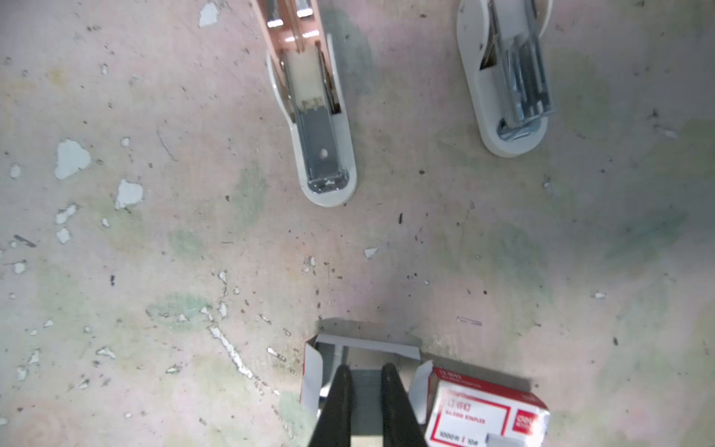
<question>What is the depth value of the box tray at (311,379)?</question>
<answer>11.4 centimetres</answer>
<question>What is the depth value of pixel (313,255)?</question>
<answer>12.7 centimetres</answer>
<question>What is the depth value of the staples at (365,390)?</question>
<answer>8.3 centimetres</answer>
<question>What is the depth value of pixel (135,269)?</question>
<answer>13.1 centimetres</answer>
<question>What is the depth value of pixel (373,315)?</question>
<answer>12.7 centimetres</answer>
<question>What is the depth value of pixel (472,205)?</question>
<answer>12.3 centimetres</answer>
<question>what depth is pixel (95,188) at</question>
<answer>13.1 centimetres</answer>
